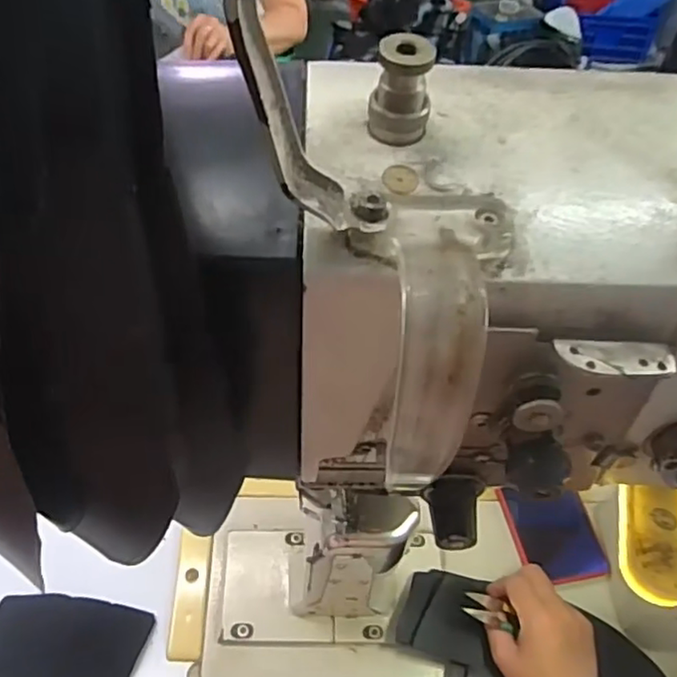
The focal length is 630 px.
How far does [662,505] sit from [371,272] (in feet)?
0.69

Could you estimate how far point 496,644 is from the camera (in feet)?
1.57

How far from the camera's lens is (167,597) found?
1.752ft

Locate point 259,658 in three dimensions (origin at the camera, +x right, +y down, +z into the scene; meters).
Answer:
(-0.066, 0.271, 0.495)

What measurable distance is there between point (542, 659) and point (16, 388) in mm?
453

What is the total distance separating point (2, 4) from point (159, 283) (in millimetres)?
69

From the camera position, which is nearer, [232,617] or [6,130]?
[6,130]

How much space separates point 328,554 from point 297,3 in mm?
1468

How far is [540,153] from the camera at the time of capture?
22.0 centimetres

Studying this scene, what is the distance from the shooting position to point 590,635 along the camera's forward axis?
0.47 meters

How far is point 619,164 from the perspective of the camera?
0.719ft

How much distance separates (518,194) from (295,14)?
5.023 ft

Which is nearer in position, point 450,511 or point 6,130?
point 6,130

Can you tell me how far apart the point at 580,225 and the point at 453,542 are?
5.35 inches

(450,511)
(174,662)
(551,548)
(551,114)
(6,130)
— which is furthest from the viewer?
(551,548)

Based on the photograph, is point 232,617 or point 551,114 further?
point 232,617

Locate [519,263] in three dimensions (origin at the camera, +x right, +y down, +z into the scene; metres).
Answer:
(0.054, -0.021, 0.196)

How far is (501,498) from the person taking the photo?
0.60 metres

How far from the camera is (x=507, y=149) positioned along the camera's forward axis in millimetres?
220

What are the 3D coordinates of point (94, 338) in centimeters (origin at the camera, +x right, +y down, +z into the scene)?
(-5.6, 0.1, 14.6)

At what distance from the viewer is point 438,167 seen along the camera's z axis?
213mm

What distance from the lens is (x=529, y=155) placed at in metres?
0.22

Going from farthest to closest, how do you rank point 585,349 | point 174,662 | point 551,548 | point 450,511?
point 551,548
point 174,662
point 450,511
point 585,349
